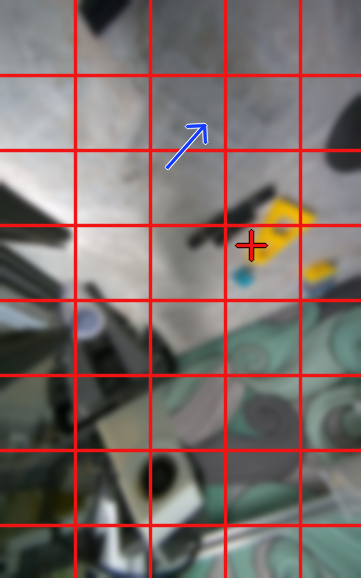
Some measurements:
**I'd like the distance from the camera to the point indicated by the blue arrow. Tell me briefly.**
25.3 centimeters from the camera.

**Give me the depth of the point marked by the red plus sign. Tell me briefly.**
Close to 41.5 centimeters.

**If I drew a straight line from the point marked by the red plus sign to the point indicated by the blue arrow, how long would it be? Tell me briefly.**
~22.9 centimeters

